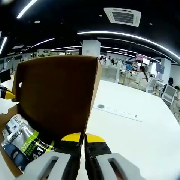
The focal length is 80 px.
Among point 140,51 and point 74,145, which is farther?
point 140,51

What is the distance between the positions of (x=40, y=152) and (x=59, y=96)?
0.14m

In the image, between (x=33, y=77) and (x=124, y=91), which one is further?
(x=124, y=91)

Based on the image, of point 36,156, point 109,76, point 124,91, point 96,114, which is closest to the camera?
point 36,156

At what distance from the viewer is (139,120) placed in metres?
0.33

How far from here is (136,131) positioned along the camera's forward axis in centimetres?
27.2

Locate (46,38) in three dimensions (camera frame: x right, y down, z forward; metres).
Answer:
(-2.781, -3.567, 3.939)

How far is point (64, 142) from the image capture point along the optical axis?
73 mm

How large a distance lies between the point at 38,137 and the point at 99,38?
598.0cm

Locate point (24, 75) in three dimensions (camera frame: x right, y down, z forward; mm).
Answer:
(-207, -52, 189)

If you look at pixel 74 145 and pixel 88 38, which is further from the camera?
pixel 88 38

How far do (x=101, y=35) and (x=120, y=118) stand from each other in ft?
17.54

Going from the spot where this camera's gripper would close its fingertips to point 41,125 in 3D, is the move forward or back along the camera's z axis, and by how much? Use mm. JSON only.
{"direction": "forward", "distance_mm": 39}

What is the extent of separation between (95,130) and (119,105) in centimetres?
25.0

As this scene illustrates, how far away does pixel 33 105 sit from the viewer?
0.568ft

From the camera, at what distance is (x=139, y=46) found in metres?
4.28

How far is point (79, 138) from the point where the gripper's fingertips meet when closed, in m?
0.04

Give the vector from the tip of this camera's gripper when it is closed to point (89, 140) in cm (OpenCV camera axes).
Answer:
(0.2, -0.5, -4.2)

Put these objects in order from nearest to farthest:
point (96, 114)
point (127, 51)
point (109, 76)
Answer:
point (96, 114) < point (109, 76) < point (127, 51)

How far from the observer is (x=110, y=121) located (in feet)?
1.07

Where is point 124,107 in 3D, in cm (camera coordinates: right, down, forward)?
(21.5, 10.3, 44.6)

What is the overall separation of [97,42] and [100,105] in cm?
602.3

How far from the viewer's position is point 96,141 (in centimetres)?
7.8

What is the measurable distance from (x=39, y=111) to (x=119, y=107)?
41.7 cm

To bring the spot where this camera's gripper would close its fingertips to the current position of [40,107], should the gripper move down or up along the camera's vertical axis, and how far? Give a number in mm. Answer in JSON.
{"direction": "up", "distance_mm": 23}

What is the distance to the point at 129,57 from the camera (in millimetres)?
5580

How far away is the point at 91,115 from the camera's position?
0.36 meters
